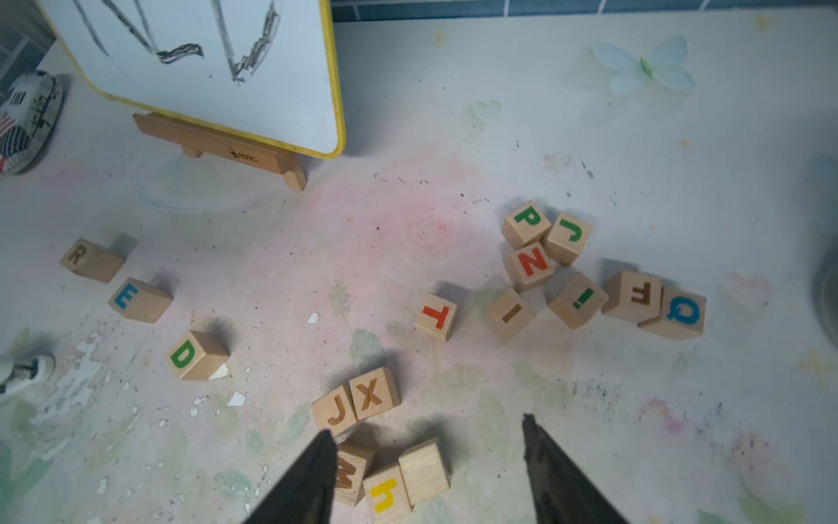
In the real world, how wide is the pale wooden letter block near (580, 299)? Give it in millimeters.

38

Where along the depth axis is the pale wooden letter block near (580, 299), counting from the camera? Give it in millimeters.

237

